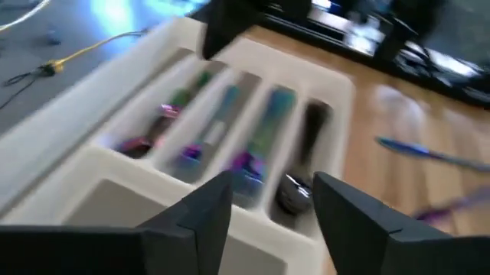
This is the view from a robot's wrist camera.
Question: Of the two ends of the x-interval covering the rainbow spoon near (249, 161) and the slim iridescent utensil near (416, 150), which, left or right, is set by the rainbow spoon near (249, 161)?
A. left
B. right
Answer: A

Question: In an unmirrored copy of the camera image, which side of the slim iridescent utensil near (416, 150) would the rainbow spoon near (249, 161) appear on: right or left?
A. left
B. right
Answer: A

